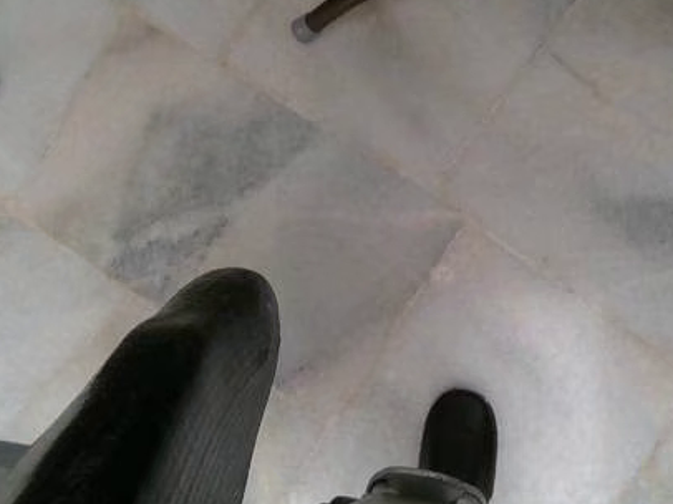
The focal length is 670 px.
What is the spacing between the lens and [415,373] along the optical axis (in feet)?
2.17

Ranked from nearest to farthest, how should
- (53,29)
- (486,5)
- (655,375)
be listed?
(655,375), (486,5), (53,29)

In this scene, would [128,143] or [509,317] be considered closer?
[509,317]

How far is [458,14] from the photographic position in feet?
2.28

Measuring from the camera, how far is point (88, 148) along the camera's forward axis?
2.495ft

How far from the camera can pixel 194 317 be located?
81 mm

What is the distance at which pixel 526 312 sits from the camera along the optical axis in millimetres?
647

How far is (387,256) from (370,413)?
0.520 ft

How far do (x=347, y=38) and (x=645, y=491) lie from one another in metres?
0.55

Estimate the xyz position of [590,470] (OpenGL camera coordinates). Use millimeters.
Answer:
(245, -209, -617)

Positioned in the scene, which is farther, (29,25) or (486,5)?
(29,25)

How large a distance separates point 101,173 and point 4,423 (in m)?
0.28

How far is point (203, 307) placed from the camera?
3.31 inches

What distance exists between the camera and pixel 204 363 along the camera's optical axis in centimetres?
7.4

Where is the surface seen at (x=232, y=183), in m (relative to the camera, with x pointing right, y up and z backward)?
(-0.108, 0.074, -0.722)

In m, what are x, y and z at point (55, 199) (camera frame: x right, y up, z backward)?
(-0.305, 0.058, -0.760)

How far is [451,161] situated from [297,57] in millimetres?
205

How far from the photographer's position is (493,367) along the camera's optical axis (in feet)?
2.12

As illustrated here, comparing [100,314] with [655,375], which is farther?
[100,314]

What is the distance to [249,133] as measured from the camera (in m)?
0.72

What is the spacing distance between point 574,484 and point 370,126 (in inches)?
16.22

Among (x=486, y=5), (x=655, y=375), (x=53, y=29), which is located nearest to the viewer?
(x=655, y=375)

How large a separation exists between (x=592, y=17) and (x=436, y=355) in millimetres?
387
